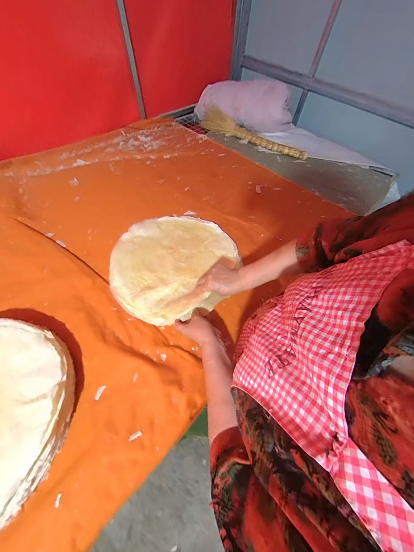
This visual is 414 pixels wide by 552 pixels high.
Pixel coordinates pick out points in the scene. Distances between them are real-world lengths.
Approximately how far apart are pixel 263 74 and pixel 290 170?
0.786 metres

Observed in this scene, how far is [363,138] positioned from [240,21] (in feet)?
3.665

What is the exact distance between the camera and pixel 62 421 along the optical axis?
0.387 m

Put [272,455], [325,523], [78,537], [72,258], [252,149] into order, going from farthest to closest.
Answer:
[252,149], [72,258], [78,537], [272,455], [325,523]

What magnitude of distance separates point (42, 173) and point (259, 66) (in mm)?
1393

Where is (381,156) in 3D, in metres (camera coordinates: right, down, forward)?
(0.926, -0.635, 1.051)

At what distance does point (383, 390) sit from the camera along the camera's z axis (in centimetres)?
14.6

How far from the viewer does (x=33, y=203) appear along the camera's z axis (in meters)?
0.751

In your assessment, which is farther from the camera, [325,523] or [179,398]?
[179,398]

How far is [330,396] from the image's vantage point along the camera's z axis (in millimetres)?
170

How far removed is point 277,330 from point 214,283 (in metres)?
0.220

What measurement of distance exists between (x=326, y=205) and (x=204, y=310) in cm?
70.6

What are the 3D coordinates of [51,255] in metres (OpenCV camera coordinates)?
(-0.474, -0.063, 0.606)

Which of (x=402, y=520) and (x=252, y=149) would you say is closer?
(x=402, y=520)

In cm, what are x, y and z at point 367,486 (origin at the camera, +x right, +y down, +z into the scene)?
(10.5, 13.8, 13.0)

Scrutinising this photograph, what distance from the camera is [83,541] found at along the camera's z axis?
32.6cm

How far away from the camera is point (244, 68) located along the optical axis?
130.4 centimetres

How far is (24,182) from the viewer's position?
31.68 inches

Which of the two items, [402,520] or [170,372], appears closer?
[402,520]

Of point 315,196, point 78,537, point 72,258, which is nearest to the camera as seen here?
point 78,537

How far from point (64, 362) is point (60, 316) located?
0.143 metres

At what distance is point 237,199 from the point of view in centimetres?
82.8

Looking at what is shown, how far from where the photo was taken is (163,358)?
0.481m
